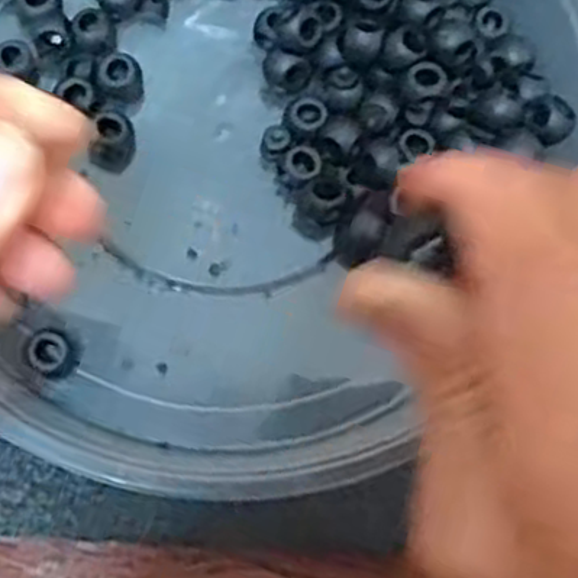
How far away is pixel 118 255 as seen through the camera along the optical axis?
1.036ft

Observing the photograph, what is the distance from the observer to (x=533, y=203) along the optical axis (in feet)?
0.590

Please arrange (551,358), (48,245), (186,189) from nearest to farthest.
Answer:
(551,358)
(48,245)
(186,189)

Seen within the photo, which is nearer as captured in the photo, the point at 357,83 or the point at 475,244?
the point at 475,244

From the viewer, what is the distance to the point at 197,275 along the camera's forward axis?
0.317 m

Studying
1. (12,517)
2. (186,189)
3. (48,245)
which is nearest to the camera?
(48,245)

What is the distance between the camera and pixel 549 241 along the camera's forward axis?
0.177 metres

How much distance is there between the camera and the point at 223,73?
0.338m

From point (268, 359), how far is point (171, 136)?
3.20 inches

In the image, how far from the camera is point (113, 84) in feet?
1.061

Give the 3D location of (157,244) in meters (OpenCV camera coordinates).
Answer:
(-0.042, -0.014, 0.318)

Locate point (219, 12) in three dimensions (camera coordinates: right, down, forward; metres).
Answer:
(-0.024, -0.097, 0.344)

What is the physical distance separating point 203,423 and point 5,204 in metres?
0.127

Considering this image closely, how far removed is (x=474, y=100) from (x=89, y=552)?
0.185 m

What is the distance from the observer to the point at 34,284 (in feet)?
0.762

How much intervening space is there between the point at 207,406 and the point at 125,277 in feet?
0.157

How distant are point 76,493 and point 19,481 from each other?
0.017m

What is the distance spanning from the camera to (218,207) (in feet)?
1.064

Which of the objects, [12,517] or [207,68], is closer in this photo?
[12,517]

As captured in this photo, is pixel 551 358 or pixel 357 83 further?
pixel 357 83

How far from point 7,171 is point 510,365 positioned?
0.104 m

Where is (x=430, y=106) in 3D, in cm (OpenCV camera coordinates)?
(4.6, -6.0, 32.6)

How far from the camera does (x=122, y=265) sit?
0.315m
